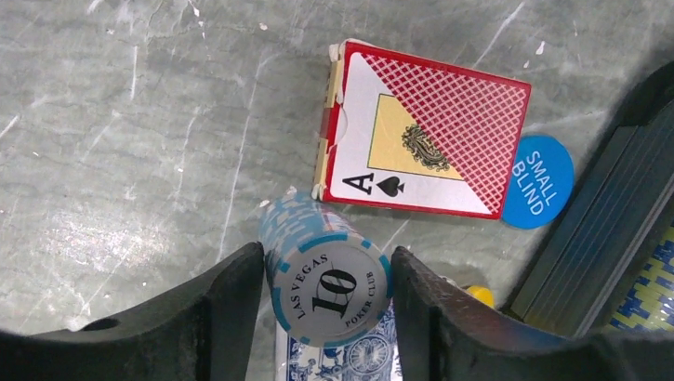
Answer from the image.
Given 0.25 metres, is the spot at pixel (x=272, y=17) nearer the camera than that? Yep
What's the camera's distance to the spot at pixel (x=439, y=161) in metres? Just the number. 0.179
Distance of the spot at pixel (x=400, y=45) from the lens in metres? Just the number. 0.185
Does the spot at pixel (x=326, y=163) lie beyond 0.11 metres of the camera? Yep
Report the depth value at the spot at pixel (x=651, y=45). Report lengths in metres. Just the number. 0.218
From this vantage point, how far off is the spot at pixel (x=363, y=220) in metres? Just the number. 0.197
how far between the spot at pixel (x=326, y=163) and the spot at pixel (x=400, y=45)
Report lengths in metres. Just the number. 0.067
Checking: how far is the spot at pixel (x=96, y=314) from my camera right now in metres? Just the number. 0.176
